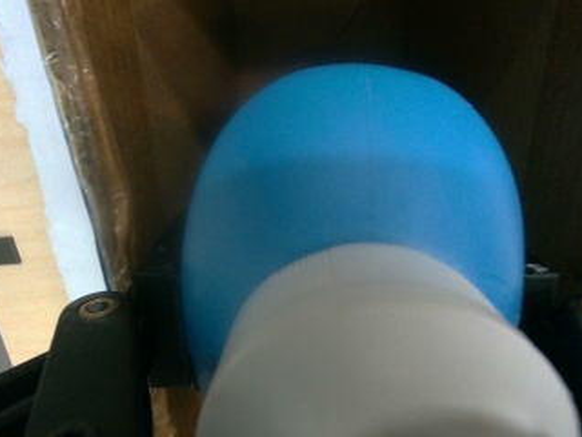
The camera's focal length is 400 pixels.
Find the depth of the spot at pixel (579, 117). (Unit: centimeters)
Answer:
Around 7.9 centimeters.
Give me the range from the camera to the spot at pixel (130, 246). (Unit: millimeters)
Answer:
Close to 75 millimeters.
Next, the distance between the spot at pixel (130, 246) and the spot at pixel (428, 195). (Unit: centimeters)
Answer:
I'd say 5.8 centimeters.
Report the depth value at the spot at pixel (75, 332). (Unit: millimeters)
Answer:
The spot at pixel (75, 332) sits about 74 millimeters away.
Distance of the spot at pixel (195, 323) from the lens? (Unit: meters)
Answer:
Roughly 0.087 meters from the viewpoint.
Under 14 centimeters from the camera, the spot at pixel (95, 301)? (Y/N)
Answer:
Y
